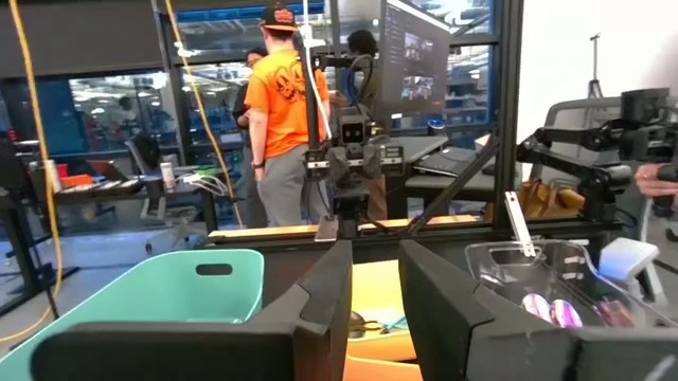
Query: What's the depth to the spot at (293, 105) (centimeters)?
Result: The spot at (293, 105) sits 171.6cm from the camera.
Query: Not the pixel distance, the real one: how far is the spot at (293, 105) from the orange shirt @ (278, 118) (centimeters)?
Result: Going straight from the spot at (293, 105) to the orange shirt @ (278, 118) covers 10.4cm.
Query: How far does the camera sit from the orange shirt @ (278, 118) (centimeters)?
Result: The orange shirt @ (278, 118) lies at roughly 173.4cm from the camera.
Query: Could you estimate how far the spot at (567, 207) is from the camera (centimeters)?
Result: The camera is separated from the spot at (567, 207) by 122.4cm.
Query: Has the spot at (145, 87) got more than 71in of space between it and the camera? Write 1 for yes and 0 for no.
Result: 1
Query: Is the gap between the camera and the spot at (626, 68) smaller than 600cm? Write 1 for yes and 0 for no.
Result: 1
